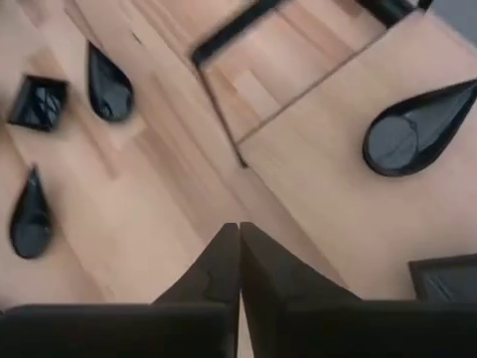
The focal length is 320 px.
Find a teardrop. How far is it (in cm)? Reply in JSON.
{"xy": [416, 126], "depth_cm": 23.5}
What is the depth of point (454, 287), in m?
0.211
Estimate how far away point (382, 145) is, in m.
0.239
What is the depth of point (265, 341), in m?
0.074
